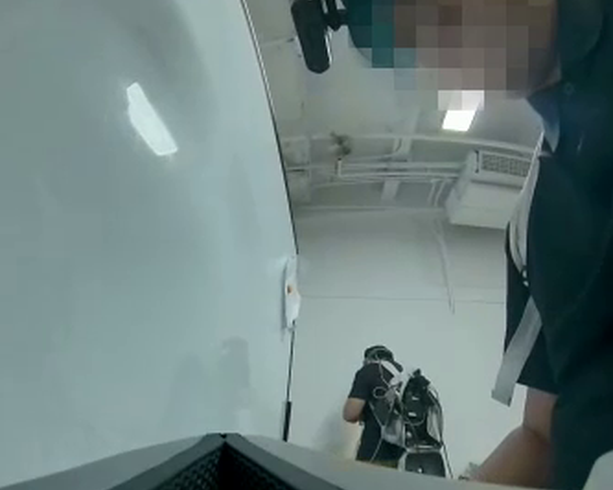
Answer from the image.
Operator: How far is pixel (450, 389) from me, looking through this camera? Measure in cm. Number only.
Robot: 214
Operator: Measure pixel (243, 339) to pixel (293, 144), straight line. Measure in cm. Number only.
Robot: 223
Operator: Of pixel (243, 339) and pixel (293, 144), which sits deeper in the scene?
Robot: pixel (293, 144)
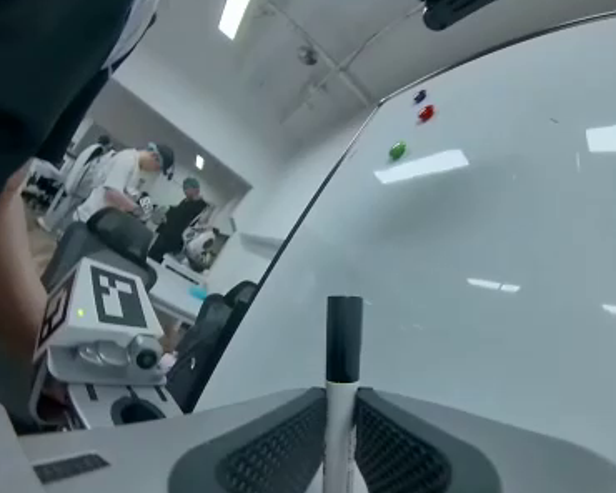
Operator: How far is pixel (122, 378) from me, looking through this camera? Measure in cm. Number only.
Robot: 17
Operator: Measure pixel (147, 413) to pixel (188, 370), straight line. Measure in cm. Number only.
Robot: 79
Operator: Of pixel (287, 99) and pixel (302, 194), which sits deeper in the scene?
Robot: pixel (287, 99)
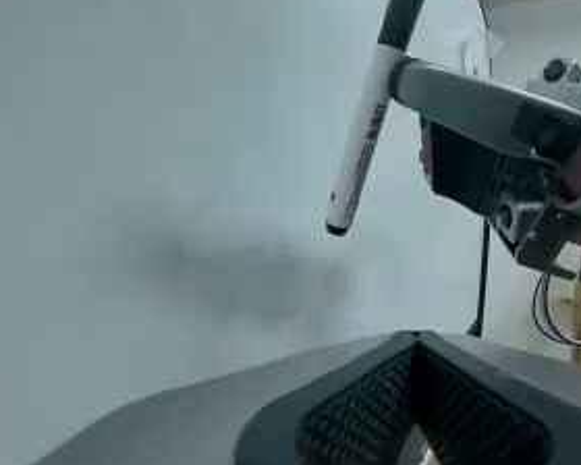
Operator: How far is pixel (573, 214) from me, looking through this camera? Measure in cm. Number only.
Robot: 14
Operator: Measure pixel (499, 59) to pixel (241, 364), straight line. Measure in cm. Number only.
Robot: 275
Operator: Of pixel (501, 71) and pixel (218, 92), which sits deeper in the scene?
Robot: pixel (501, 71)
